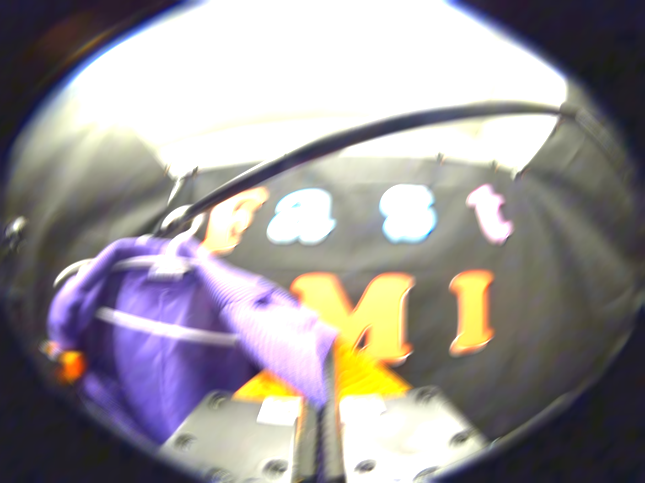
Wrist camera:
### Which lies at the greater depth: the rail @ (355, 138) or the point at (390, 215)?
point at (390, 215)

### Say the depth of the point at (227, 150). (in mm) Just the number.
1871

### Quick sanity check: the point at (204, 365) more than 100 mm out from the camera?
Yes.

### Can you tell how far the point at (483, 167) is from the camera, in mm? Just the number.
881

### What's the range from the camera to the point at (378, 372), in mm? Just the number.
91

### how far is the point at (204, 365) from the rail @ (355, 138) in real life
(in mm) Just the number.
305

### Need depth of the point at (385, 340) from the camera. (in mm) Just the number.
569

